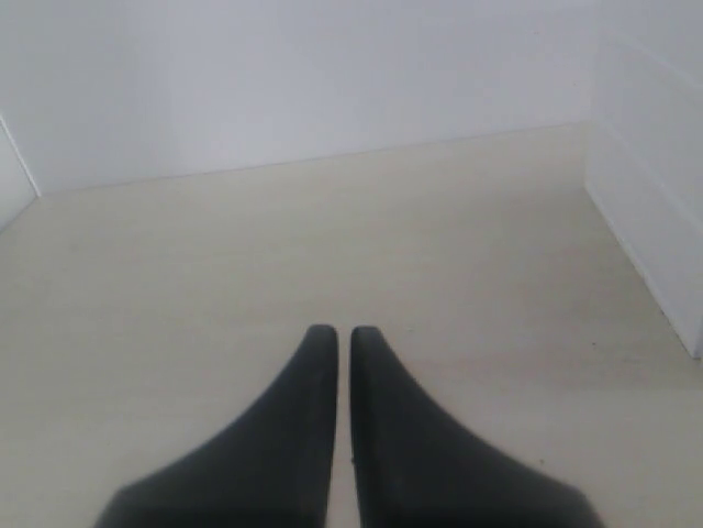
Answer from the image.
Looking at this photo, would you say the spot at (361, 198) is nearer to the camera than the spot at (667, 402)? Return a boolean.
false
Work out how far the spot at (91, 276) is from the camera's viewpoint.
Somewhere near 44.6 cm.
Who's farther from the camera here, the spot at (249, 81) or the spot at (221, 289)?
The spot at (249, 81).
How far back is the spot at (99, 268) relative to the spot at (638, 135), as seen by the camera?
That's about 10.6 cm.
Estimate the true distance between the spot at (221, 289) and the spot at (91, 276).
Roughly 12.3 cm in a straight line.
